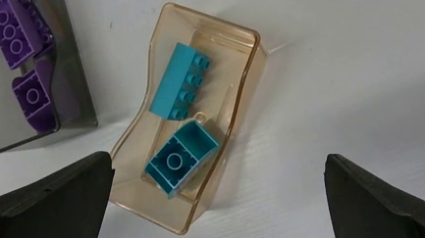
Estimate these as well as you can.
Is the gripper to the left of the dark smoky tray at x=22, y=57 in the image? no
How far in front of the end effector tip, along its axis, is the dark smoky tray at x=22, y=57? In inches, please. 7.0
